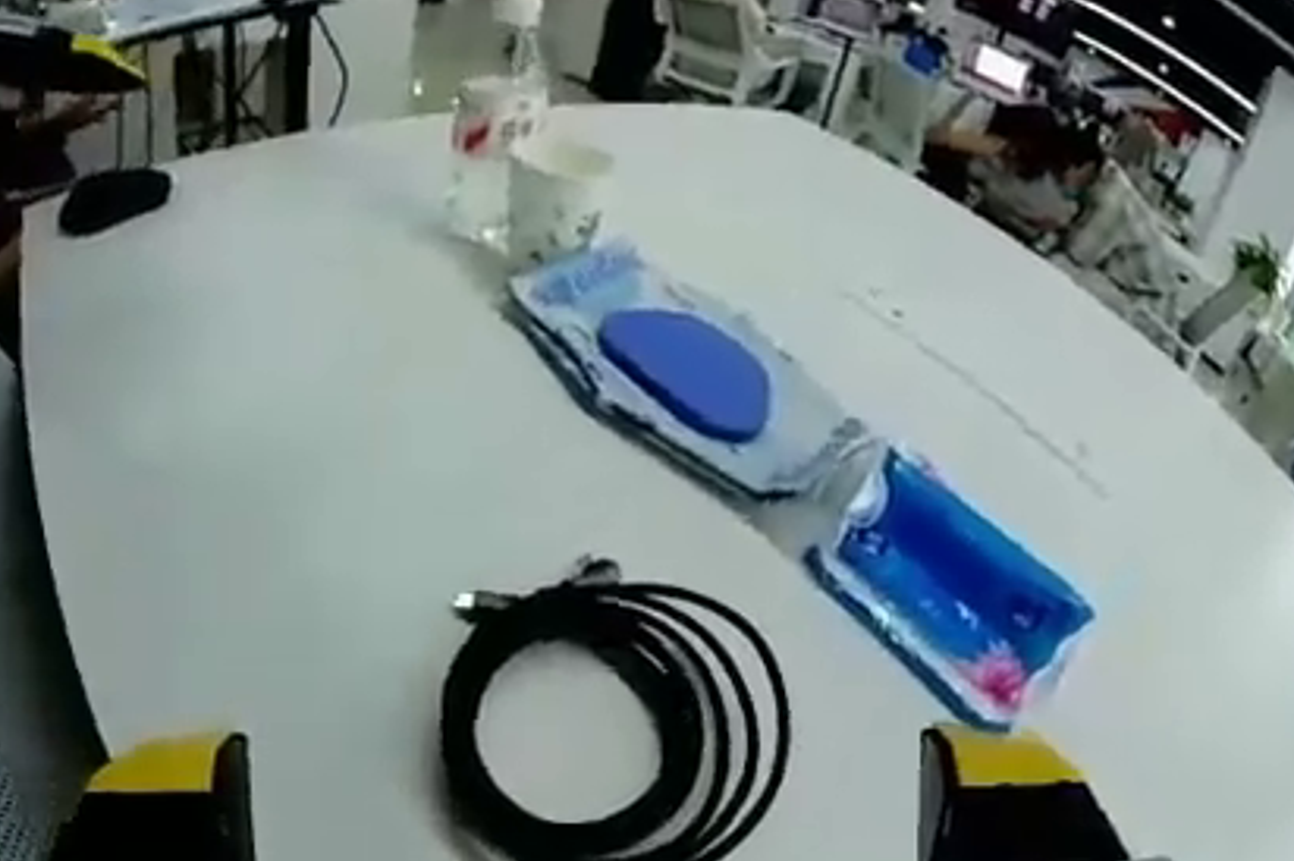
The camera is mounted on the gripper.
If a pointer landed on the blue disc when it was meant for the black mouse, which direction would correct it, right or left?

left

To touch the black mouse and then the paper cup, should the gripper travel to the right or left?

right

